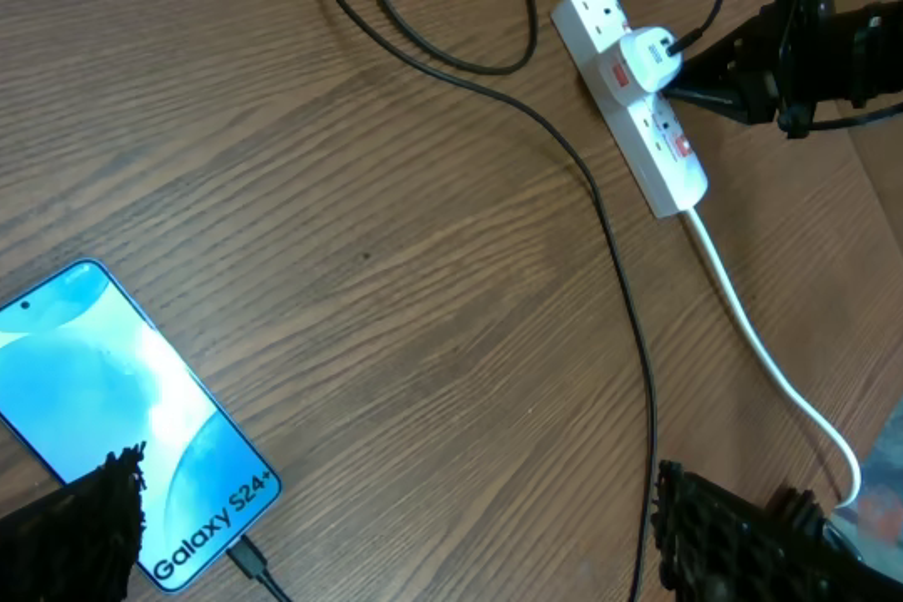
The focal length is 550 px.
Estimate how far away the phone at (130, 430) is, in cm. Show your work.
Real span: about 15.6 cm
Opposite edges: (14, 300), (232, 543)
Span in the image = sqrt((232 - 14)^2 + (543 - 300)^2) = 326 px
Distance from the camera = focal length * real span / span in the image = 550 * 15.6 / 326 = 26.3 cm
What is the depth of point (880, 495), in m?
0.772
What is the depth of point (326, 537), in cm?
30.6
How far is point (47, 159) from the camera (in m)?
0.272
